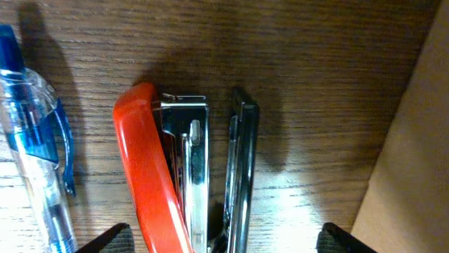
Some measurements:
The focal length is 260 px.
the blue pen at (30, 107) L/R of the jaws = left
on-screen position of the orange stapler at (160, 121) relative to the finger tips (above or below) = above
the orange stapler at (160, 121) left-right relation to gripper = left
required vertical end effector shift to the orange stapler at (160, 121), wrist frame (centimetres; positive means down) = -5
